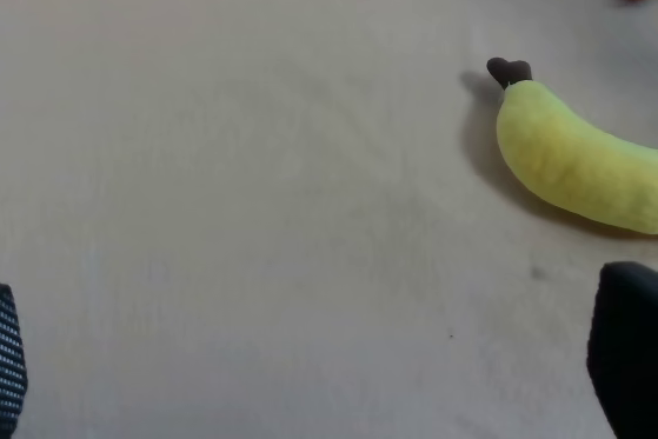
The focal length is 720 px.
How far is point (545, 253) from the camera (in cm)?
40.6
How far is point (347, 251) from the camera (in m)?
0.401
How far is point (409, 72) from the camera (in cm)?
48.0
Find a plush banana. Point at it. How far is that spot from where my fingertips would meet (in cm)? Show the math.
Where the fingertips would meet: at (306, 325), depth ≈ 12.0 cm
Plush banana: at (596, 174), depth ≈ 38.8 cm
Forward = object depth - fingertip depth = 38.8 - 12.0 = 26.8 cm
Right of the fingertips ≈ 16.3 cm
Down from the fingertips ≈ -1.9 cm
Total distance = sqrt(forward^2 + right^2 + down^2) = sqrt(26.8^2 + 16.3^2 + (-1.9)^2) = 31.4 cm
